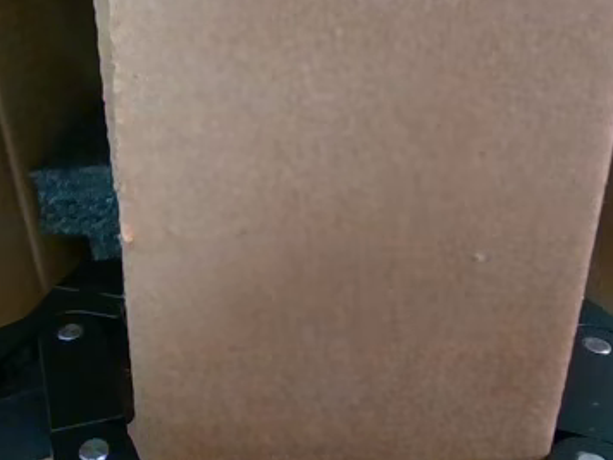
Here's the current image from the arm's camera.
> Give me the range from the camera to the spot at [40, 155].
40.9 cm
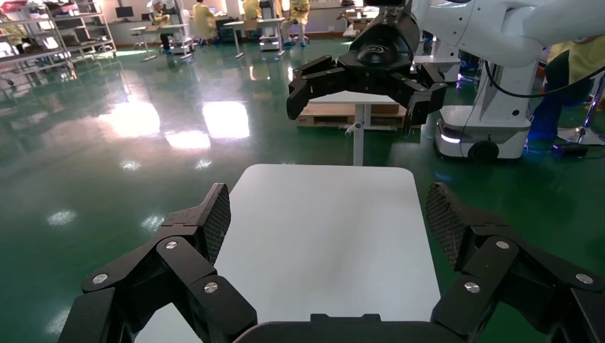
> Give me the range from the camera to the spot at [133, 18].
513.8 cm
